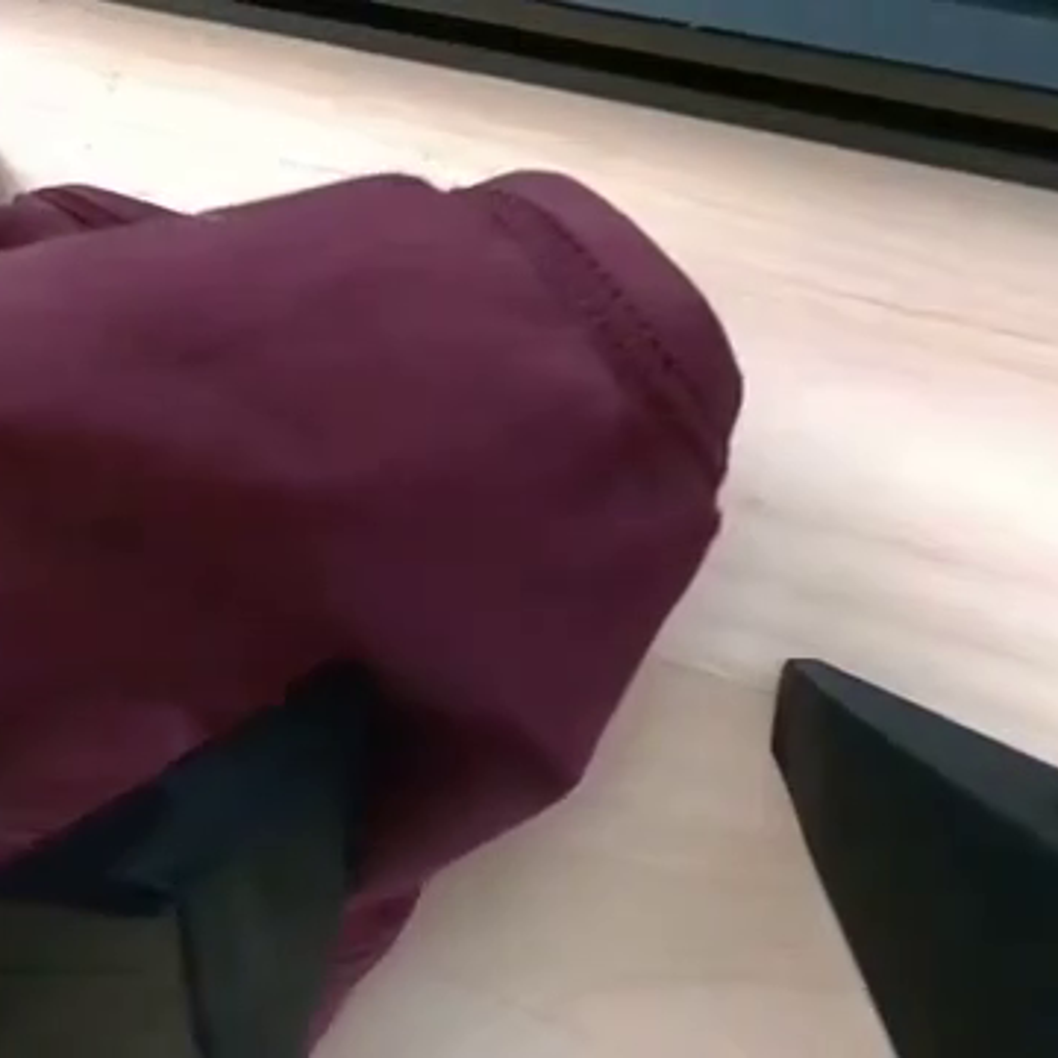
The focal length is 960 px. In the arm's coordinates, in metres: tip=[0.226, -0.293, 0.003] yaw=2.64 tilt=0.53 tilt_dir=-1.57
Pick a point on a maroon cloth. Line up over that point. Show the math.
Maroon cloth: at (19, 468)
Going straight down, the gripper lands at: (568, 698)
Error right in the image ~ -0.052 m
Error up in the image ~ 0.024 m
Image right, in the arm's axes = (cos(yaw), sin(yaw)) = (cos(2.64), sin(2.64)) = (-0.877, 0.481)
Image up, in the arm's axes = (-sin(yaw), cos(yaw)) = (-0.481, -0.877)
Move = error right * image right + error up * image up = -0.052 * (-0.877, 0.481) + 0.024 * (-0.481, -0.877) = (0.034, -0.046) m
New position = tip + move = (0.226, -0.293) + (0.034, -0.046) = (0.260, -0.339) m
Length of the move = sqrt(0.034**2 + (-0.046)**2) = 0.057 m
Lined up before the move (within 0.02 m)? 0.057 >= 0.02, so no
